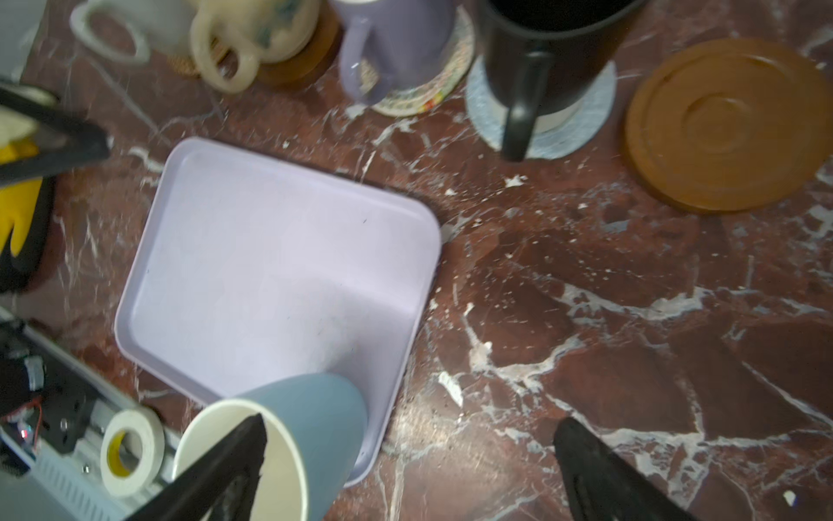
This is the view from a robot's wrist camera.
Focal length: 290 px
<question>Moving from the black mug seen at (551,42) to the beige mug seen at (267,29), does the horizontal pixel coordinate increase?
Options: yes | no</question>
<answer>no</answer>
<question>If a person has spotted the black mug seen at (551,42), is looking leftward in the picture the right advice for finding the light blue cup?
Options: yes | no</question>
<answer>yes</answer>
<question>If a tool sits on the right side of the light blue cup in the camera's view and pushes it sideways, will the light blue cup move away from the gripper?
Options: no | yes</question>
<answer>yes</answer>
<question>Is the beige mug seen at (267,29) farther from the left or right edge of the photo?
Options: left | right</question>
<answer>right</answer>
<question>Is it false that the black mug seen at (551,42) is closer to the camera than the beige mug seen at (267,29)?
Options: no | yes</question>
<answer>no</answer>
